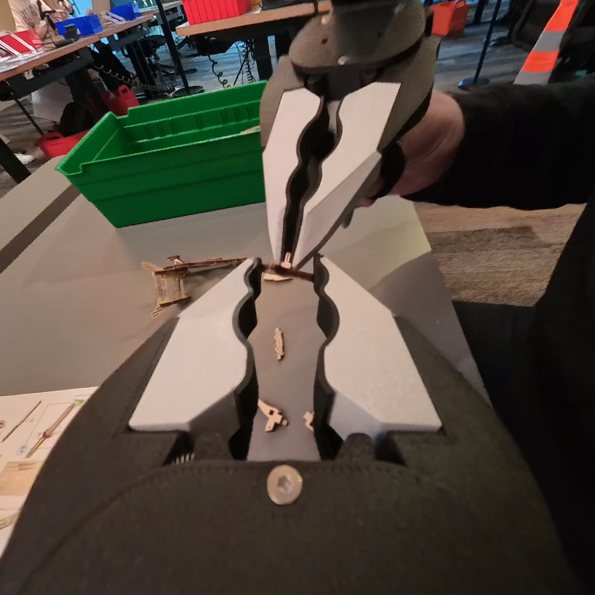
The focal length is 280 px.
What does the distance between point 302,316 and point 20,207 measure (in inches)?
23.53

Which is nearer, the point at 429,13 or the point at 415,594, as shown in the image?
the point at 415,594

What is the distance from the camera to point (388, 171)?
16.3 centimetres

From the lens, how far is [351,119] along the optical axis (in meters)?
0.14

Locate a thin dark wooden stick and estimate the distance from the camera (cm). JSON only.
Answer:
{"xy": [299, 274], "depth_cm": 13.8}

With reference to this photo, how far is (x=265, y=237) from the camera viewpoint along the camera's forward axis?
366 mm

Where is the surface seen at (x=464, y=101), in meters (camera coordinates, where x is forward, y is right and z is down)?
(0.210, 0.123, -0.145)

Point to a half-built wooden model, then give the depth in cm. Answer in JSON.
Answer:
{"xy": [172, 279], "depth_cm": 30.7}

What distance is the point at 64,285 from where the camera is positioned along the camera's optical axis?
0.35 m

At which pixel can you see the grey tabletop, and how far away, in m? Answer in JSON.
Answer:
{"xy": [40, 298], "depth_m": 0.340}

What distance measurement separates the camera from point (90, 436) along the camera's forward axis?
0.195ft

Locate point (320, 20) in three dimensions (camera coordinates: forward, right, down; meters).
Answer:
(0.163, 0.013, -0.164)

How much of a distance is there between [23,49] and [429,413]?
303.3 cm

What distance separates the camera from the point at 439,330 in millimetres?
255

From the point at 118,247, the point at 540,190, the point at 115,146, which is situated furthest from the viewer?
the point at 115,146

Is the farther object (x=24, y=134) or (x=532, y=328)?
(x=24, y=134)

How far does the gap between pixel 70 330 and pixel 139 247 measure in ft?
0.45

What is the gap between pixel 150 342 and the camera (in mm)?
82

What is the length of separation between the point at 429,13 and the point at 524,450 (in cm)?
26.4

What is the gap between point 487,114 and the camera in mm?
210

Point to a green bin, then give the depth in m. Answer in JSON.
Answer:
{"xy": [168, 177], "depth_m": 0.360}
